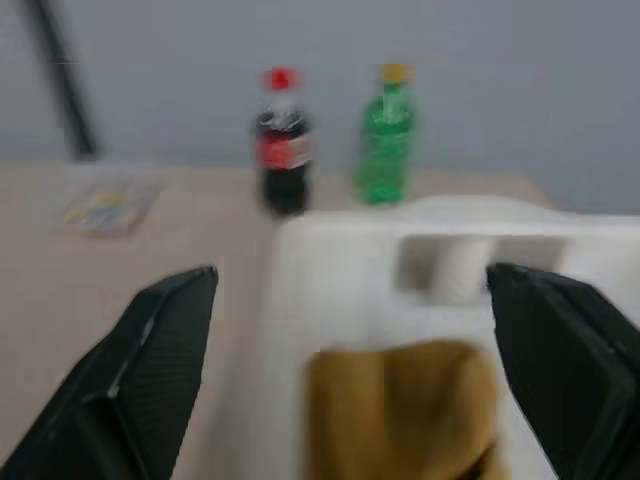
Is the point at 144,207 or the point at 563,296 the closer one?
the point at 563,296

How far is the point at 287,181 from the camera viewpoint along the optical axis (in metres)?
0.44

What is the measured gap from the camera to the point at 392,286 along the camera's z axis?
291 mm

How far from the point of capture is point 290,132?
0.41m

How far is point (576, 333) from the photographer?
6.6 centimetres

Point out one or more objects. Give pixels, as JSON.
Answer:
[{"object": "mustard yellow sock", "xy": [404, 406]}]

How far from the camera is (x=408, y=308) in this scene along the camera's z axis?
0.957 ft

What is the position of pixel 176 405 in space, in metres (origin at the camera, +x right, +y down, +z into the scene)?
(-0.026, 0.031, 0.074)

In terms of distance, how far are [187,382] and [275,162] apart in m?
0.37

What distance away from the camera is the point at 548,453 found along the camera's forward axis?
71 mm

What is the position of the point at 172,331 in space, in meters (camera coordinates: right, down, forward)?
(-0.026, 0.017, 0.073)

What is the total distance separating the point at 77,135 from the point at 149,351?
28.35 inches

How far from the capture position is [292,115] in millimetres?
413

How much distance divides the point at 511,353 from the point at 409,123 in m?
0.39

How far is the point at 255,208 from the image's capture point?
0.48m

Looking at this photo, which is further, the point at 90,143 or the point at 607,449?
the point at 90,143

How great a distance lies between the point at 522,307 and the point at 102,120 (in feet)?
2.49

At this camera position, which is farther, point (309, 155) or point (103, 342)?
point (309, 155)
